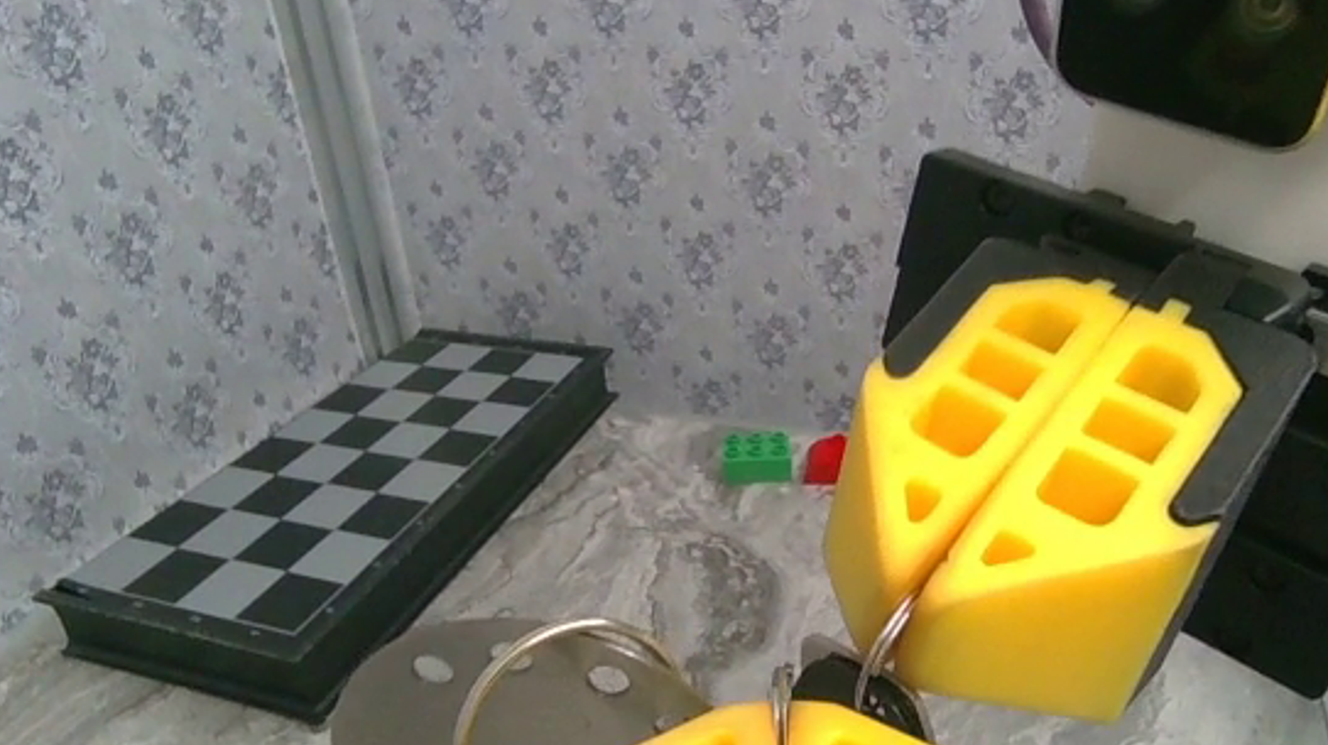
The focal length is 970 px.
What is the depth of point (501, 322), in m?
0.86
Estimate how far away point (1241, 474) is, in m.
0.12
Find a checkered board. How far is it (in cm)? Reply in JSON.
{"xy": [329, 523], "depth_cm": 57.1}
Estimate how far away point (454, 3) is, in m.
0.72
